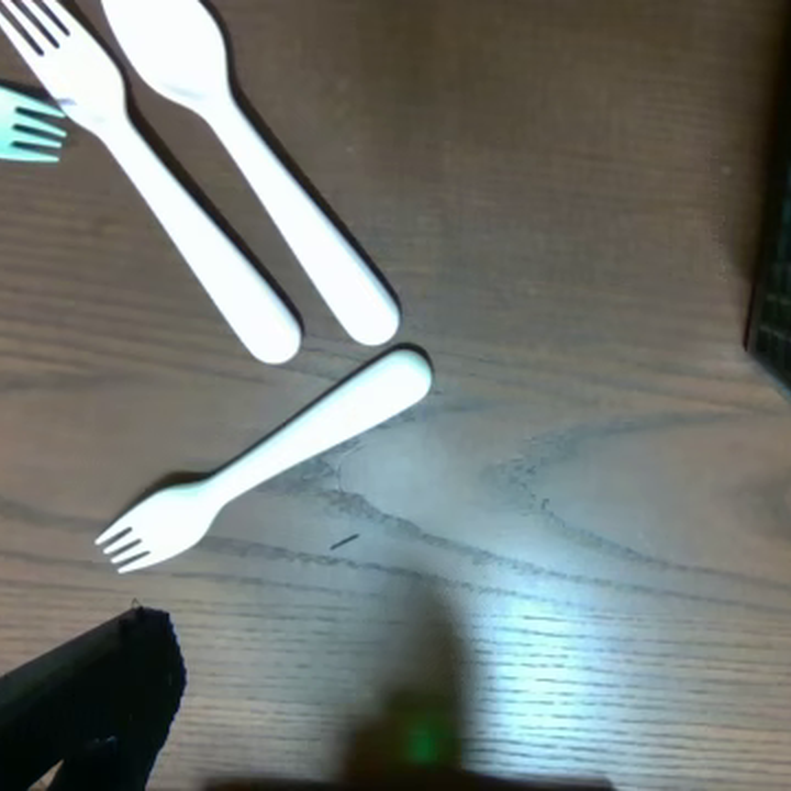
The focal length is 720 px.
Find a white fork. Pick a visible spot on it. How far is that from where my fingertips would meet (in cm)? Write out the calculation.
Where the fingertips would meet: at (495, 649), depth: about 9.5 cm
White fork: at (168, 524), depth: about 29.6 cm
Forward = object depth - fingertip depth = 29.6 - 9.5 = 20.1 cm
Right of the fingertips: about -13.8 cm
Down from the fingertips: about 1.9 cm
Total distance = sqrt(forward^2 + right^2 + down^2) = sqrt(20.1^2 + (-13.8)^2 + 1.9^2) = 24.5 cm
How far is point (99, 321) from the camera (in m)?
0.280
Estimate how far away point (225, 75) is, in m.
0.259
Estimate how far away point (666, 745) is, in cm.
34.0
